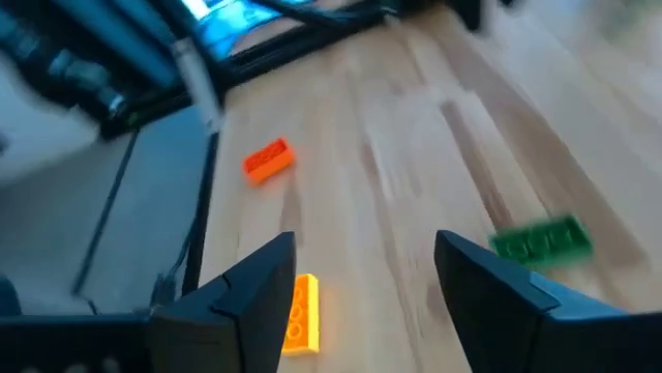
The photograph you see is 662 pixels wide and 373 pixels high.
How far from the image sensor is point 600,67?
1.124 ft

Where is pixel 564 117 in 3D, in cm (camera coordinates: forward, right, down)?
(32.7, 22.4, -6.9)

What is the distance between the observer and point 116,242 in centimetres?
178.6

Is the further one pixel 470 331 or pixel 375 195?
pixel 375 195

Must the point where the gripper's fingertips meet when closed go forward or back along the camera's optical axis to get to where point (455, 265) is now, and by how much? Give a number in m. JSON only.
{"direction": "back", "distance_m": 0.019}

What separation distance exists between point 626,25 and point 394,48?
0.865 feet

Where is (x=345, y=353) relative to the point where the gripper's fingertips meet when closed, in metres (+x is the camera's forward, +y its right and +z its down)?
(0.171, -0.003, 0.120)

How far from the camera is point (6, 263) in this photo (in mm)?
2082

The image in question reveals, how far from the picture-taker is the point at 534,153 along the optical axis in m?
0.317

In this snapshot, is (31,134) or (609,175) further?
(31,134)

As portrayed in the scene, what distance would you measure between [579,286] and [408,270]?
0.128m

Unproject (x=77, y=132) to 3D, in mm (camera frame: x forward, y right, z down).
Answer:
(2537, -1984, -424)

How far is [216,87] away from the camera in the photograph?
58.6cm

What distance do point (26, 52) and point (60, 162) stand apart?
271.3 cm

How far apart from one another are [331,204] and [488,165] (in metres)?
0.166

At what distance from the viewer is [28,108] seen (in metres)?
2.312

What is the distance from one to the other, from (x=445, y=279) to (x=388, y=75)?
406 mm

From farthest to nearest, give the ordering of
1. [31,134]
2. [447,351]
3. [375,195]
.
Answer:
1. [31,134]
2. [375,195]
3. [447,351]

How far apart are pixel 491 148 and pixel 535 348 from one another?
309 millimetres

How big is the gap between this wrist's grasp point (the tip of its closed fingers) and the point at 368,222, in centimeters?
23.5

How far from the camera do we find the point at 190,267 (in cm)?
39.4

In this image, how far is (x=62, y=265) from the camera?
1.865 m

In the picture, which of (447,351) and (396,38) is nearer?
(447,351)

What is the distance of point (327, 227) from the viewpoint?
1.167 ft

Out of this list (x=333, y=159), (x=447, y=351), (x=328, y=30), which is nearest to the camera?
(x=447, y=351)

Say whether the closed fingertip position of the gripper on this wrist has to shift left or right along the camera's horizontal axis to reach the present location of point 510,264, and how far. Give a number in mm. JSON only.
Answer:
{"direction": "right", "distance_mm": 31}

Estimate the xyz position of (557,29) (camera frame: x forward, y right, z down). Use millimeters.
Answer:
(392, 260, -187)
